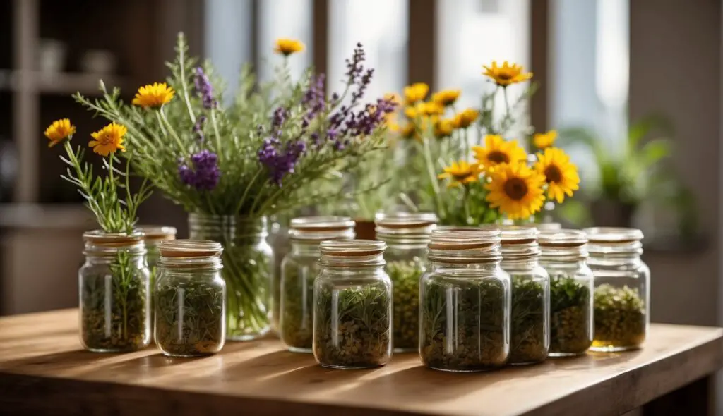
Prompt: Farther one, the spot at x=269, y=312 or the spot at x=491, y=337?
Response: the spot at x=269, y=312

Prompt: Where along the depth axis is the small jar at x=464, y=302, counting from the camera?
Response: 1.4 m

Prompt: What is the depth value of the sunflower at x=516, y=190?
Response: 1.5 m

Prompt: distance camera the spot at x=498, y=333
Response: 1.4 m

